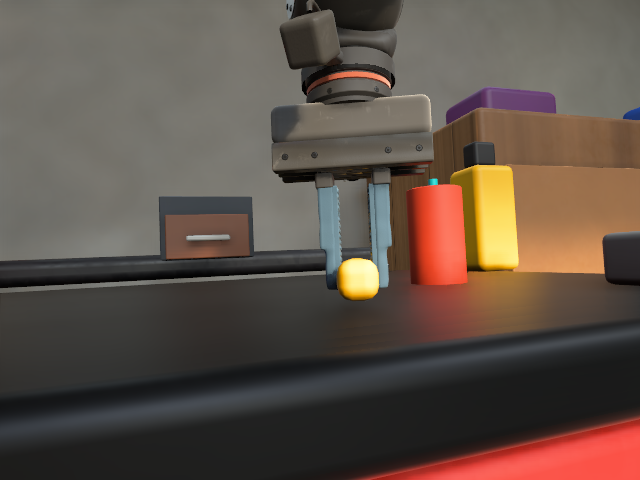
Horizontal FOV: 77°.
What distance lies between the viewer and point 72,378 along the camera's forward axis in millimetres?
139

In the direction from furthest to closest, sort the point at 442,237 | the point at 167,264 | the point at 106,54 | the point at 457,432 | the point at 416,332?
the point at 106,54, the point at 167,264, the point at 442,237, the point at 416,332, the point at 457,432

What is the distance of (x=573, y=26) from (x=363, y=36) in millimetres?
2925

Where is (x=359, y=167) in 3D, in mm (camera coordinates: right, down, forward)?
(27, -50, 278)

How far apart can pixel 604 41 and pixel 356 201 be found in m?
2.030

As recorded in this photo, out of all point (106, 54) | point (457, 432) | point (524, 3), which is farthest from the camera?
point (524, 3)

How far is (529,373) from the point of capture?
169mm

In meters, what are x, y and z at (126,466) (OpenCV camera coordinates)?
(-0.060, 0.070, 0.123)

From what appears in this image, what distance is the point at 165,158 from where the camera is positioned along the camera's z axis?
172.2 centimetres

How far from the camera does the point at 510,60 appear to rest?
2306 mm

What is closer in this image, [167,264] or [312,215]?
[167,264]

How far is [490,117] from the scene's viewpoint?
3.713 ft

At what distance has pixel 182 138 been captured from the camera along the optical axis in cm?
174.8

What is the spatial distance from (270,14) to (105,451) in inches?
83.34

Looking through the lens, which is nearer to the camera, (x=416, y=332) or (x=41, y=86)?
(x=416, y=332)

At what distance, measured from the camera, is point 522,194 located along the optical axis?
1130 millimetres

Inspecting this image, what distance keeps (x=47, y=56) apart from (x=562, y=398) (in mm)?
2046

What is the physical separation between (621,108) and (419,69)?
1460 millimetres

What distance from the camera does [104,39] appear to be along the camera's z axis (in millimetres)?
1679

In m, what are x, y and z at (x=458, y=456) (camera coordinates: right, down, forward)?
(0.056, 0.088, 0.161)

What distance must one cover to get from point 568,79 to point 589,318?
9.186 feet

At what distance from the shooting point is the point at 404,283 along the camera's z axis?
0.527 metres

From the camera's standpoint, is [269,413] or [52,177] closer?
[269,413]
